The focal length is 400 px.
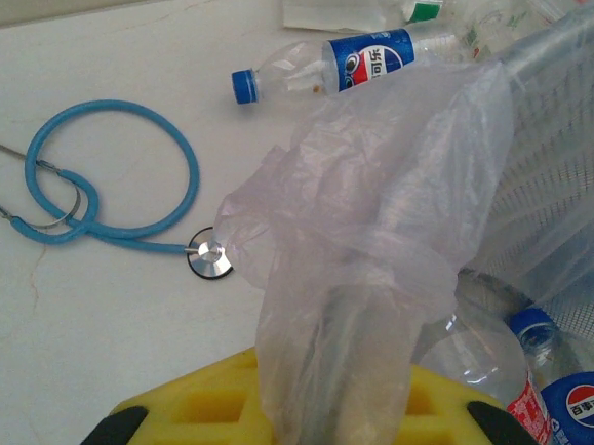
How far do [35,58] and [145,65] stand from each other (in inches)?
4.42

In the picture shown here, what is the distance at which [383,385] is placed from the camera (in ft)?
0.21

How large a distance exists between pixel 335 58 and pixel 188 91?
154 millimetres

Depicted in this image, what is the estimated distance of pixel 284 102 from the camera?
376 mm

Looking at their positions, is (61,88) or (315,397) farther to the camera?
(61,88)

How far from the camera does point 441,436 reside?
6.2 centimetres

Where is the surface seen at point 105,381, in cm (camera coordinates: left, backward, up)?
(14.9, -31.5, -12.4)

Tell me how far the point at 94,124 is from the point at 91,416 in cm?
25.9

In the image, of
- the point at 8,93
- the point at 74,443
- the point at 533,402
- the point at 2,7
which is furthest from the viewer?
the point at 2,7

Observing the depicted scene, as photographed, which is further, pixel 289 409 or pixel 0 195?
pixel 0 195

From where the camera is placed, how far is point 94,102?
391 mm

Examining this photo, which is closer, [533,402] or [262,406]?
[262,406]

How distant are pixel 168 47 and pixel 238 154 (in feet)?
0.49

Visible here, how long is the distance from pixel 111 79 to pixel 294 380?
0.43 metres

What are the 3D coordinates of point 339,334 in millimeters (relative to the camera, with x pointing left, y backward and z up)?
(-7, -66, -18)

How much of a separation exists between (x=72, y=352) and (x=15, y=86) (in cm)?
27.1

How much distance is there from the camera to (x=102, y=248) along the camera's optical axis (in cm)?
34.9

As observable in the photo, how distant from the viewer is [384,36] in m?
0.37

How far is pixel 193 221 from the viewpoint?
1.190 ft

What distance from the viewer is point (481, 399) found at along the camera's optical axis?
0.229 feet

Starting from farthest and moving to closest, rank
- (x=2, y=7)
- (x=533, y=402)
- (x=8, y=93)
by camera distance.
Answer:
(x=2, y=7)
(x=8, y=93)
(x=533, y=402)

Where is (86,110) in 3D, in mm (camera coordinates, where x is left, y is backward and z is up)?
(205, -389, 110)

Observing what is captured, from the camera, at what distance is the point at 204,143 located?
389 millimetres
